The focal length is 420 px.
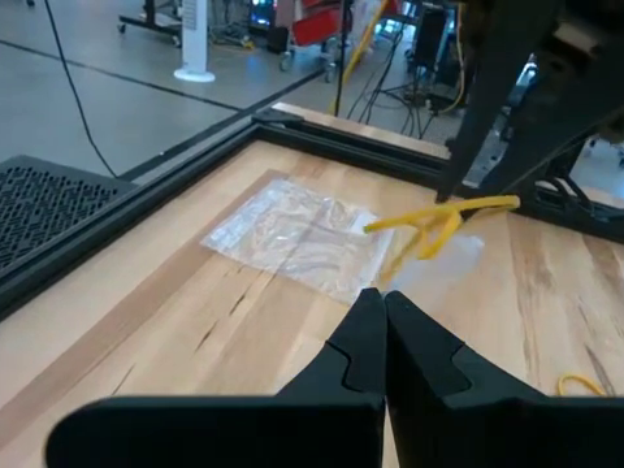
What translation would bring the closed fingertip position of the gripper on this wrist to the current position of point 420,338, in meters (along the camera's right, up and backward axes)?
(0.001, 0.001, 0.033)

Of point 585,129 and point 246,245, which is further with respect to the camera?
point 246,245

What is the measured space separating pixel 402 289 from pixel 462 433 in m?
0.335

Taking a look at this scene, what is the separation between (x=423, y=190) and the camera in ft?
1.813

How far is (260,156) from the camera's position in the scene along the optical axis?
560 mm

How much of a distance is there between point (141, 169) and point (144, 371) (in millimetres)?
1843

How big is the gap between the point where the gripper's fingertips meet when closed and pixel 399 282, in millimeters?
284

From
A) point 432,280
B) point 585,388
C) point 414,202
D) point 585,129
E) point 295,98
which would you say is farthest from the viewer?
point 295,98

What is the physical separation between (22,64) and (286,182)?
320.1cm

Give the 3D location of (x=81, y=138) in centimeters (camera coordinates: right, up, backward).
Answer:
(-112.6, 46.8, -214.6)

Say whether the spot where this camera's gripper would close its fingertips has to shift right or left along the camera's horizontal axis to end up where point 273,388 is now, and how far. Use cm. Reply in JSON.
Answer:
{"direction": "left", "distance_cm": 4.3}

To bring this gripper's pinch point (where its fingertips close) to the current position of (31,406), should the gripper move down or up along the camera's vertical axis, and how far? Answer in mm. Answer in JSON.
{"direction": "down", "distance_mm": 76}

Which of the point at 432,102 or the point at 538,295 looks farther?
the point at 432,102

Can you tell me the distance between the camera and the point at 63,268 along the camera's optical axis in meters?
0.334

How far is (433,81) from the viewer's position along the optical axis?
3430 mm

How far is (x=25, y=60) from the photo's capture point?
2952 millimetres

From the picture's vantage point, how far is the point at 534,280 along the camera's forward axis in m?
0.419

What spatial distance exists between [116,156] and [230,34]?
2.364 metres

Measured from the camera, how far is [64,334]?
0.946 feet

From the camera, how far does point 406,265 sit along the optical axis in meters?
0.406

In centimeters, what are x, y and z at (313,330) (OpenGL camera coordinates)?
(0.2, -7.4, -32.1)

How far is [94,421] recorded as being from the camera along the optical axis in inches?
1.42

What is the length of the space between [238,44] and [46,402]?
13.854 ft

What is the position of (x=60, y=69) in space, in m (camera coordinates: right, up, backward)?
(-1.665, 1.093, -2.917)

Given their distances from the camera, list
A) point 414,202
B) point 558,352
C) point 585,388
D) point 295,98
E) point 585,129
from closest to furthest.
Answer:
point 585,129 → point 585,388 → point 558,352 → point 414,202 → point 295,98

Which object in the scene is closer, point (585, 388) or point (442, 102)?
point (585, 388)

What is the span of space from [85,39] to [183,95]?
4.597ft
